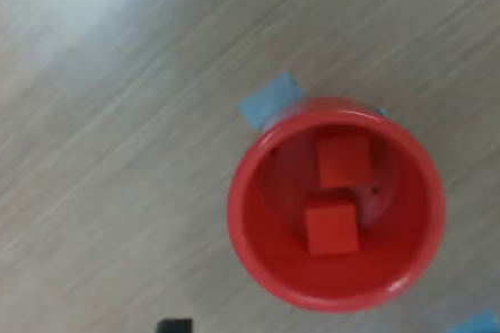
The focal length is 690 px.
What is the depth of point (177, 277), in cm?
39.2
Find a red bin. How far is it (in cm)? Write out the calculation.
Pixel: (338, 279)
Edges: (265, 287), (408, 132)
Apparent span = √((408 - 265)² + (287 - 132)²) = 211 px
Physical span ≈ 9.5 cm
Distance from the camera = focal length × physical span / apparent span = 690 × 9.5 / 211 = 31.1 cm
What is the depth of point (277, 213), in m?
0.37
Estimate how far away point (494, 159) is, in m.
0.37
